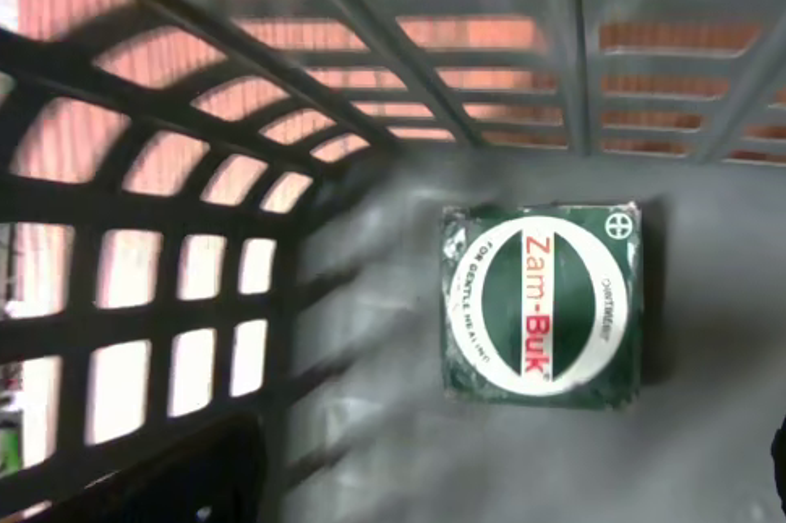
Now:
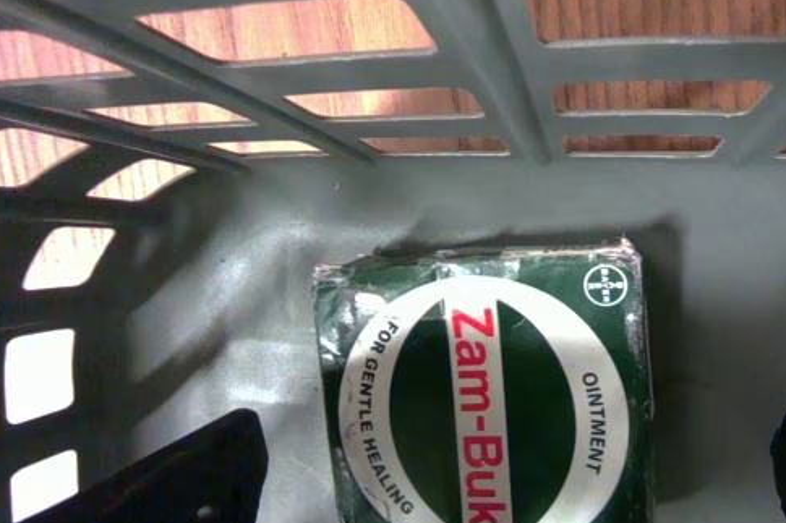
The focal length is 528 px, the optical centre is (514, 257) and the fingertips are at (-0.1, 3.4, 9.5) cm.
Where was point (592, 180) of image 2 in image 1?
[615, 169]
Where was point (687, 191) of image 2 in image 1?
[675, 178]
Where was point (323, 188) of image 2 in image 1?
[446, 167]
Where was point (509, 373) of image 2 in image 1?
[557, 277]
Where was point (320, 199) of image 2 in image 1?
[443, 174]
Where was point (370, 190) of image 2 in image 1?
[475, 169]
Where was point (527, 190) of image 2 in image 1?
[574, 174]
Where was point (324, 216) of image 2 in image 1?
[445, 185]
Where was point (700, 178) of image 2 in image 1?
[684, 169]
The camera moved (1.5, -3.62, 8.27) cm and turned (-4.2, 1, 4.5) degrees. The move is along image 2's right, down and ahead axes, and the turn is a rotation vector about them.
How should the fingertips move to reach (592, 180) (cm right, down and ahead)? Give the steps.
Match in image 1: (615, 169)
Lens distortion: small
With the camera's turn undone = (615, 169) rotated by (4.2, -1, -4.5) degrees = (598, 122)
Parallax in y = 122 − 180 = -58 px
Pixels from centre = 122 − 257 = -135 px
Depth = (focal length × move down − pixels from centre × move ahead) / parallax = (528 × (-3.62) − (-135) × 8.27) / (-58) = (-1911.36 − (-1116.45)) / (-58) = -794.91 / (-58) = 13.7 cm
Right of the camera = (x − centre x) × depth / focal length = (592 − 514) × 13.7 / 528 = 2.0 cm
Down from the camera = (y − centre y) × depth / focal length = (180 − 257) × 13.7 / 528 = -2.0 cm
From the fingertips = (right, down, depth) − fingertips = (2.0, -2.0, 13.7) − (-0.1, 3.4, 9.5) = (2.1, -5.4, 4.2) cm
Would closing now pinch that exact spot? no
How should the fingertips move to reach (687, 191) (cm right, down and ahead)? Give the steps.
Match in image 1: (675, 178)
Lens distortion: small
With the camera's turn undone = (675, 178) rotated by (4.2, -1, -4.5) degrees = (659, 126)
Parallax in y = 126 − 191 = -65 px
Pixels from centre = 126 − 257 = -131 px
Depth = (focal length × move down − pixels from centre × move ahead) / parallax = (528 × (-3.62) − (-131) × 8.27) / (-65) = (-1911.36 − (-1083.37)) / (-65) = -827.99 / (-65) = 12.7 cm
Right of the camera = (x − centre x) × depth / focal length = (687 − 514) × 12.7 / 528 = 4.2 cm
Down from the camera = (y − centre y) × depth / focal length = (191 − 257) × 12.7 / 528 = -1.6 cm
From the fingertips = (right, down, depth) − fingertips = (4.2, -1.6, 12.7) − (-0.1, 3.4, 9.5) = (4.3, -5.0, 3.2) cm
Would closing now pinch that exact spot? no
